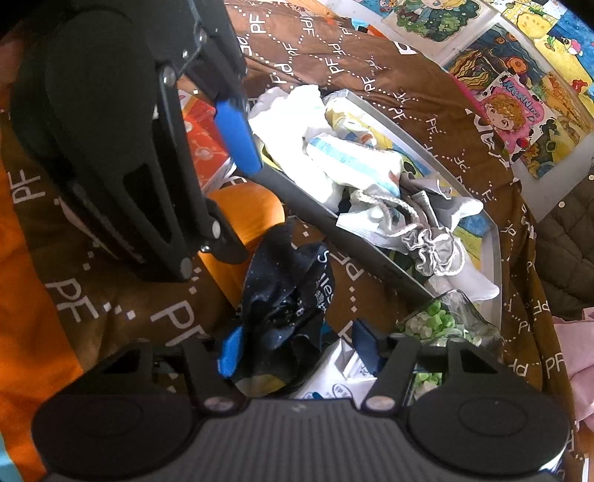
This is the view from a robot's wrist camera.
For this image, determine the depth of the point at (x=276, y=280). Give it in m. approximately 0.152 m
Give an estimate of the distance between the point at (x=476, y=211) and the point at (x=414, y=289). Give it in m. approximately 0.123 m
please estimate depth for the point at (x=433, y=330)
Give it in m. approximately 0.199 m
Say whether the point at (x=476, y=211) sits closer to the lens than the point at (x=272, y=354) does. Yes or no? no
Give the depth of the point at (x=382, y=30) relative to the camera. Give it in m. approximately 0.755 m
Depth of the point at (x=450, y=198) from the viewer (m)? approximately 0.246 m
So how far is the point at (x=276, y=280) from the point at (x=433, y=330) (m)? approximately 0.137 m
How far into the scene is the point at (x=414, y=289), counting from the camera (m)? approximately 0.245 m
